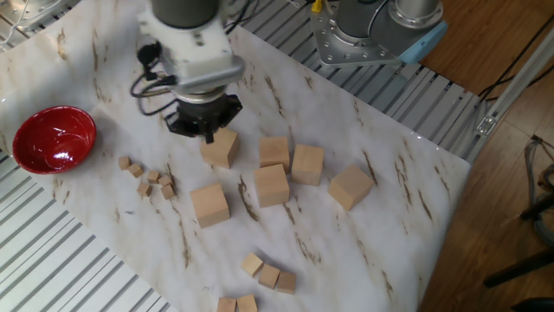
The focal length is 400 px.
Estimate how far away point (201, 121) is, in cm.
62.6
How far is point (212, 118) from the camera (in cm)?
63.0
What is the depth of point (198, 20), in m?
0.425
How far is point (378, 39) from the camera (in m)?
0.922
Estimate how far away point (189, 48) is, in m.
0.457
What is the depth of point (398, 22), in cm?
83.9
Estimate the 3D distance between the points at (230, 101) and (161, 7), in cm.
23.9
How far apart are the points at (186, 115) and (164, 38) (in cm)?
17.2
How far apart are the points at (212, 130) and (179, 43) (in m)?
0.235
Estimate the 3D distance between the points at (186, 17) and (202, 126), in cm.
24.4
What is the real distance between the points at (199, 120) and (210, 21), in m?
0.203
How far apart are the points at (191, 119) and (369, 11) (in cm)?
51.9
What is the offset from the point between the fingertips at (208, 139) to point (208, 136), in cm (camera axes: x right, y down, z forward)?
0.4, -0.3, -2.4
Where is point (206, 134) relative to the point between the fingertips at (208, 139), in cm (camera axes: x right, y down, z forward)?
0.3, -0.6, -3.6
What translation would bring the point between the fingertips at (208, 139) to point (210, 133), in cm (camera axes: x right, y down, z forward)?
1.0, -0.9, -3.5
